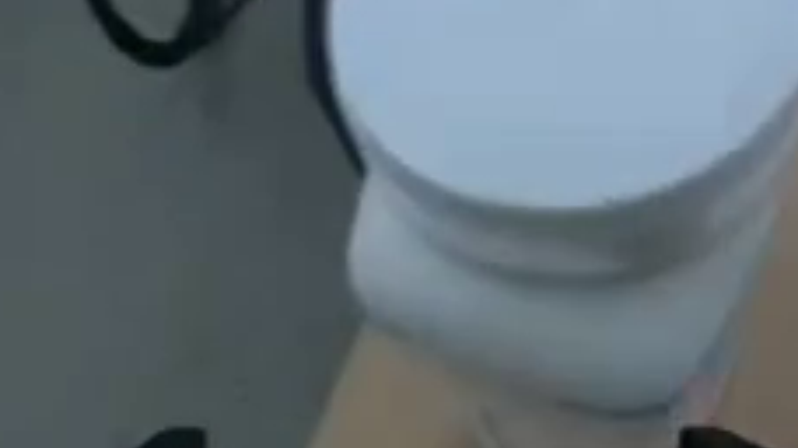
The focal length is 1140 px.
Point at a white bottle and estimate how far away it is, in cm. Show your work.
Pixel: (579, 15)
Endpoints: (330, 54), (775, 190)
Span in pixels = √((775 - 330)² + (190 - 54)²) = 465 px
True span ≈ 3.7 cm
Depth = focal length · true span / span in pixels = 1140 · 3.7 / 465 = 9.1 cm
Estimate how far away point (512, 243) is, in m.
0.087
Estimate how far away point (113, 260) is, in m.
1.389
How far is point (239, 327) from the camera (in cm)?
132.5
